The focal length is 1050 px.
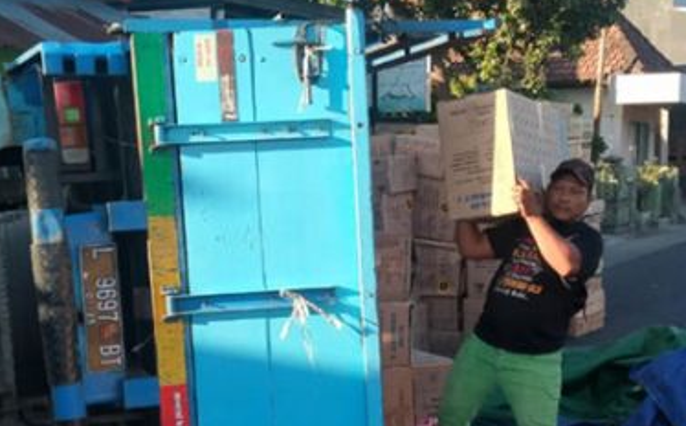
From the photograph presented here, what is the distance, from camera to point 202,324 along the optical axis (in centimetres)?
400

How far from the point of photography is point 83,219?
13.3ft

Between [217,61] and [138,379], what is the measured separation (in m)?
1.26

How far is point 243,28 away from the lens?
3967mm

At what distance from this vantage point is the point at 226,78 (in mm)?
3945

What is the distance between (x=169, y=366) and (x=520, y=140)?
169cm

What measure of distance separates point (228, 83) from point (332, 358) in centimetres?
113

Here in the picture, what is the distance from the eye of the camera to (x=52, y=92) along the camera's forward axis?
4179 millimetres

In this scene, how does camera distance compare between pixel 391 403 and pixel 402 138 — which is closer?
pixel 391 403

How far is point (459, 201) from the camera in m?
4.58

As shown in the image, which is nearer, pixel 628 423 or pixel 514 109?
pixel 514 109

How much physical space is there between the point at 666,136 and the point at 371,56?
27.5m

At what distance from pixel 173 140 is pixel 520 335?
166 centimetres

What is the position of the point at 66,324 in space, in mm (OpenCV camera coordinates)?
(-1023, 411, 3876)

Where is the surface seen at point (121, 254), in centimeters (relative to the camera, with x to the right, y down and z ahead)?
(-90, 17, 426)

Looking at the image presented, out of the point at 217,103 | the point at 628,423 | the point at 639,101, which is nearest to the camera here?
the point at 217,103

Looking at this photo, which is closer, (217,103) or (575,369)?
(217,103)

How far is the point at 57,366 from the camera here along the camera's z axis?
3879mm

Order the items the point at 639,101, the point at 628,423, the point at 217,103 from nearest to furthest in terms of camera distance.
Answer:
1. the point at 217,103
2. the point at 628,423
3. the point at 639,101

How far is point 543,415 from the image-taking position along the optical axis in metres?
4.41

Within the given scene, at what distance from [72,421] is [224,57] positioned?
57.9 inches

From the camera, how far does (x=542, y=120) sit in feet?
15.2

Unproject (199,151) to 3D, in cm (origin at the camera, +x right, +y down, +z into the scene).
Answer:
(-54, -23, 396)
